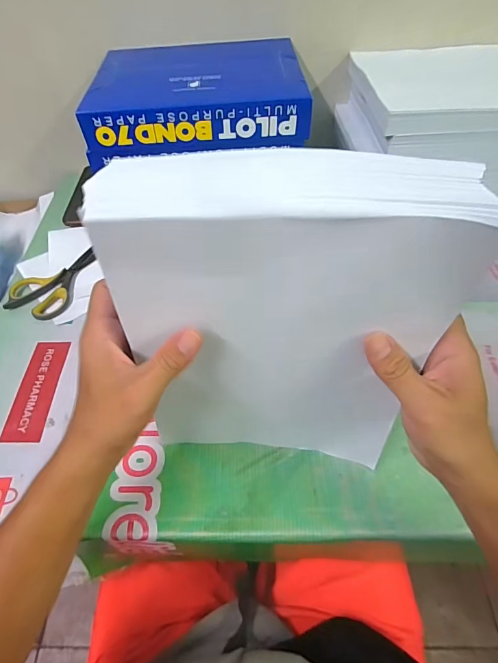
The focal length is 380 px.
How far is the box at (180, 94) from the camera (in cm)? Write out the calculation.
Edge pixels: (76, 110), (309, 88)
True span ~ 31.9 cm
Apparent span = sqrt((309 - 76)**2 + (110 - 88)**2) = 234 px
Distance from the camera = focal length * true span / apparent span = 380 * 31.9 / 234 = 51.8 cm
